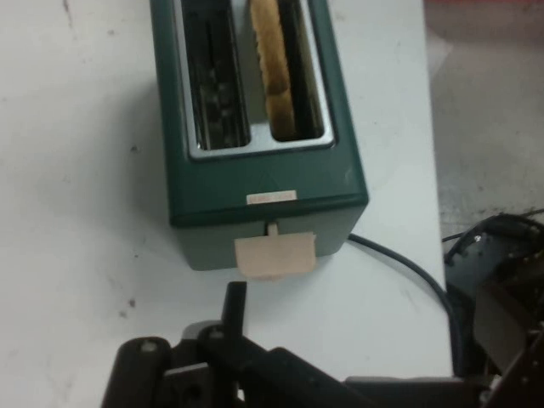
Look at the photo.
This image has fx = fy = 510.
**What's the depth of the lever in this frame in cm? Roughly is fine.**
32

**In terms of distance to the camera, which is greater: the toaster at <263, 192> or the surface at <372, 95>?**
surface at <372, 95>

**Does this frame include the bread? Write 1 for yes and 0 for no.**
1

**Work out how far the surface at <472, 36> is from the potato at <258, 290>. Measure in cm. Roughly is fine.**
Not in this picture

